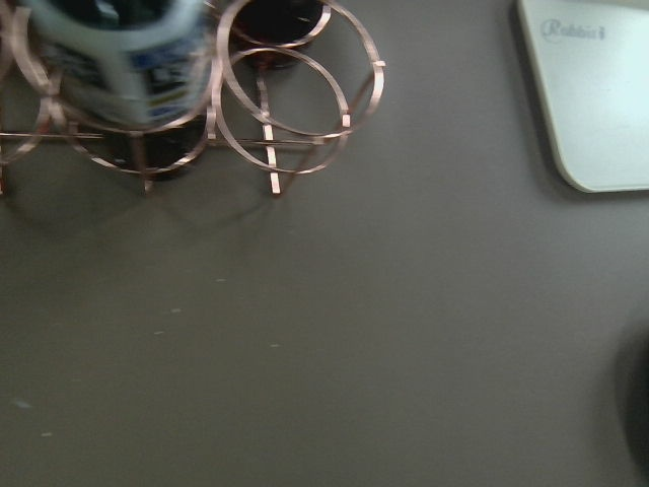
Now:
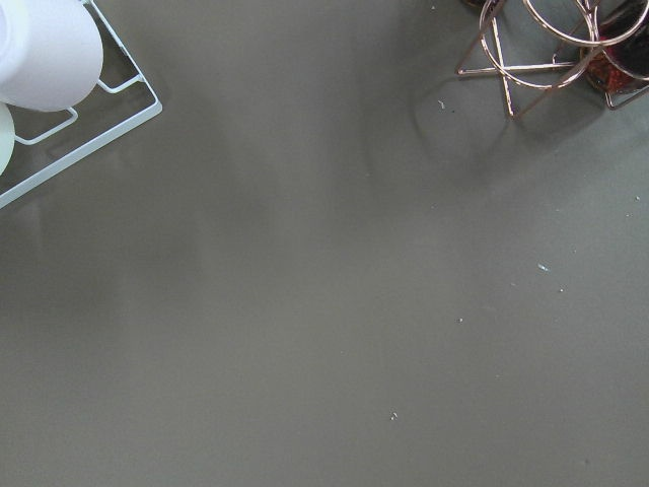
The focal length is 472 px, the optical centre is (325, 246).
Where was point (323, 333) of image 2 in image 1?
out of view
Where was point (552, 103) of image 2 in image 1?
[64, 182]
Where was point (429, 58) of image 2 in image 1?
out of view
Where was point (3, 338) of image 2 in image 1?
out of view
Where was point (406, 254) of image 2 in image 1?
out of view
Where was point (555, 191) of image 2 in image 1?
[48, 299]
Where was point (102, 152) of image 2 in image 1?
out of view
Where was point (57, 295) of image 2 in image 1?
out of view
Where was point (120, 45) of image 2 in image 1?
out of view
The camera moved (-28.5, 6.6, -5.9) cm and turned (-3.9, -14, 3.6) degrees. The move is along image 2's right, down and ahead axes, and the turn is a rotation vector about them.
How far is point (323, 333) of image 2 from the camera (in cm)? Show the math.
In image 1: out of view, so can't triangulate
Estimated depth ~ 36.2 cm
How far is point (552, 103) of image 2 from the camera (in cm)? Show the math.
In image 1: (64, 182)
Lens distortion: small
With the camera's turn undone = (64, 182) rotated by (3.9, 14, -3.6) degrees = (193, 168)
Disparity in x = 193 - 552 = -359 px
Pixels from centre = 193 - 325 = -132 px
Depth = (focal length * move right - pixels from centre * move ahead) / disparity = (472 * (-28.5) - (-132) * (-5.9)) / (-359) = (-13452 - 778.8) / (-359) = -14230.8 / (-359) = 39.6 cm
